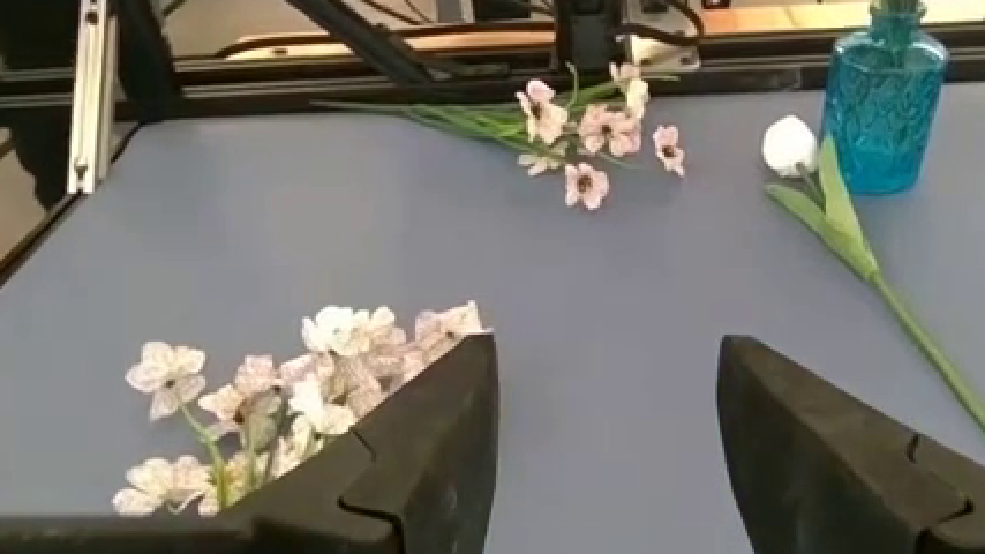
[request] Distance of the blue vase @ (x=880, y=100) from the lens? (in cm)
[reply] 42.4 cm.
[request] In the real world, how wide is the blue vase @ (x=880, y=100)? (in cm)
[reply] 6.0 cm.
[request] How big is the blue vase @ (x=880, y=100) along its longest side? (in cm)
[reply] 10.4 cm.
